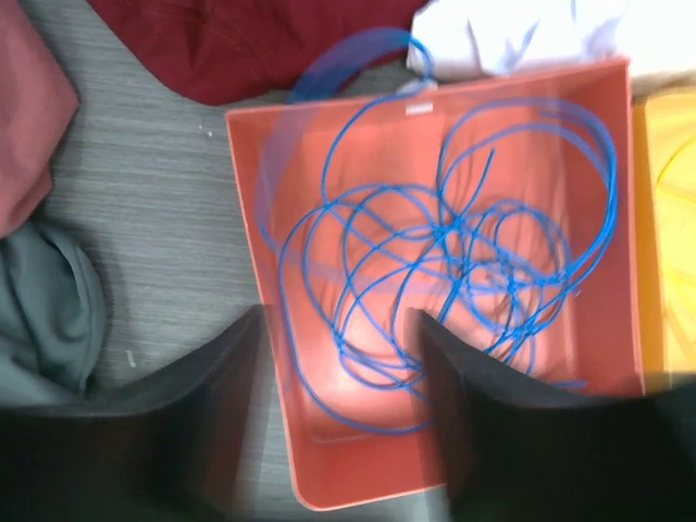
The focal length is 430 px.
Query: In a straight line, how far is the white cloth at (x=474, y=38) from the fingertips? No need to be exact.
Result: 15 cm
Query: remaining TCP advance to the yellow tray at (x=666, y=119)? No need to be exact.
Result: 14 cm
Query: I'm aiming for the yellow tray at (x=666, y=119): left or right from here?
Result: right
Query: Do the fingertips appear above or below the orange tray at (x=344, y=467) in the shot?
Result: above
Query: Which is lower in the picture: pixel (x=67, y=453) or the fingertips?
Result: pixel (x=67, y=453)
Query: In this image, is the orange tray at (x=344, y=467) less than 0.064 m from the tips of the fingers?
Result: no
